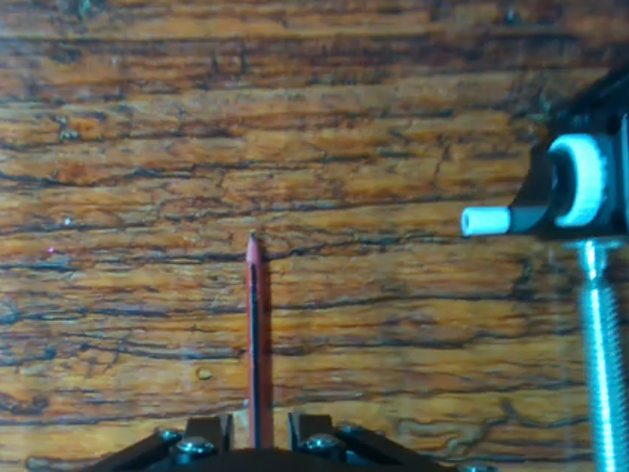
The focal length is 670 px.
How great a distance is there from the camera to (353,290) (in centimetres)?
30.3

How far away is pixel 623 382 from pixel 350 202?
0.145m

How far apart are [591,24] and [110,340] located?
0.259 meters

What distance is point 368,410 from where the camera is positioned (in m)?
0.301

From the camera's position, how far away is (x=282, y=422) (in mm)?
299

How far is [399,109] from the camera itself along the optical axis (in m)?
0.306

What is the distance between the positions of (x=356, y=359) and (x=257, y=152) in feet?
0.340

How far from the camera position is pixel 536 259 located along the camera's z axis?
0.308 metres

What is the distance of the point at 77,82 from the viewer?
0.297 m

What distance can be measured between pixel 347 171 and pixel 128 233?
103 mm

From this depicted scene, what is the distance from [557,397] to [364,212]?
11.9 centimetres

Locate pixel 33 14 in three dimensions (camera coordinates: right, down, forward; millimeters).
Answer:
(-127, -100, 297)

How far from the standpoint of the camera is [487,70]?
310mm

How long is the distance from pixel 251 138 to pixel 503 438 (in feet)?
0.574

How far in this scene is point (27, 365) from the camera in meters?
0.291

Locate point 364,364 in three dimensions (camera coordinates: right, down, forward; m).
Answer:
(0.022, 0.058, 0.302)

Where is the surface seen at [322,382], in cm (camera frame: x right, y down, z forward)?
(0.4, 6.5, 30.0)

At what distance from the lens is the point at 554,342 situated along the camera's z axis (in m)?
0.308

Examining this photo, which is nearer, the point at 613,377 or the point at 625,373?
the point at 613,377
